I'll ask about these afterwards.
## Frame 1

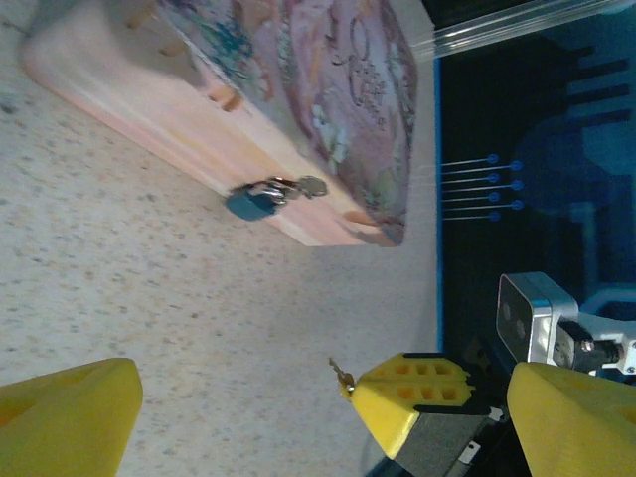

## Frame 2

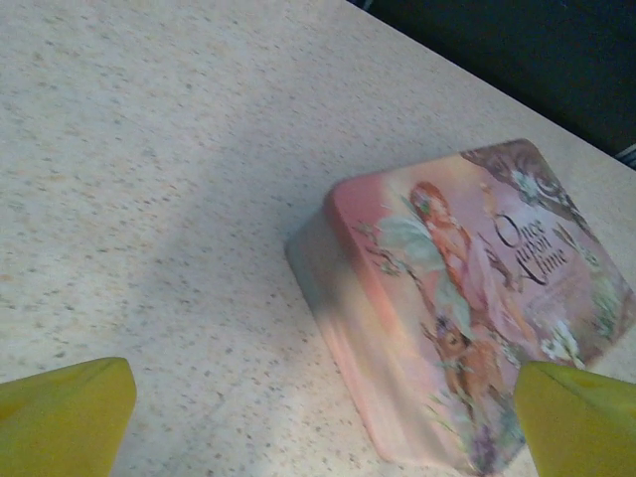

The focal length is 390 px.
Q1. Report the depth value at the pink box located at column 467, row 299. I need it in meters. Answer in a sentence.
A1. From where the picture was taken, the pink box located at column 467, row 299 is about 0.236 m away.

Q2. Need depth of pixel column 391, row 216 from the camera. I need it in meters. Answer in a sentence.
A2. The distance from the camera to pixel column 391, row 216 comes out to 0.237 m.

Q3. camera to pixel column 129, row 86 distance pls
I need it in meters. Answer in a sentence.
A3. Pixel column 129, row 86 sits 0.296 m from the camera.

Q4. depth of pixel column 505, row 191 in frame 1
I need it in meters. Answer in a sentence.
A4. The z-distance from the camera to pixel column 505, row 191 in frame 1 is 0.710 m.

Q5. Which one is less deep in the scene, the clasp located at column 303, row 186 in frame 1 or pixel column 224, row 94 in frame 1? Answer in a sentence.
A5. Depth-wise, of the clasp located at column 303, row 186 in frame 1 and pixel column 224, row 94 in frame 1, the nearer is pixel column 224, row 94 in frame 1.

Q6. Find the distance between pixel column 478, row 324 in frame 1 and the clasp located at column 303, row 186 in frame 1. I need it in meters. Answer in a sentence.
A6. Between pixel column 478, row 324 in frame 1 and the clasp located at column 303, row 186 in frame 1, the distance is 0.613 m.

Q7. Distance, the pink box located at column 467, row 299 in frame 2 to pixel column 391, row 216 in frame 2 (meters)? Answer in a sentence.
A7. Pixel column 391, row 216 in frame 2 lies at a distance from the pink box located at column 467, row 299 in frame 2 of about 0.069 m.

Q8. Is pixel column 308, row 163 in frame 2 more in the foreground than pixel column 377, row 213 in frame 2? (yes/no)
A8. no

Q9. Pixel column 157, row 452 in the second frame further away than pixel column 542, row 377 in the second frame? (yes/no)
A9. yes

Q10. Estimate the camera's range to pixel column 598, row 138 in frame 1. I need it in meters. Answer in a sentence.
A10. Relative to the camera, pixel column 598, row 138 in frame 1 sits at a depth of 0.641 m.

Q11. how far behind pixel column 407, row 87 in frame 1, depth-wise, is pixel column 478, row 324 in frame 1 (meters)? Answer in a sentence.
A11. The depth of pixel column 478, row 324 in frame 1 minus the depth of pixel column 407, row 87 in frame 1 comes out to 0.385 m.

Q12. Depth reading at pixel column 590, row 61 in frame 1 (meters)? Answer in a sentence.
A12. Pixel column 590, row 61 in frame 1 lies at roughly 0.658 m from the camera.

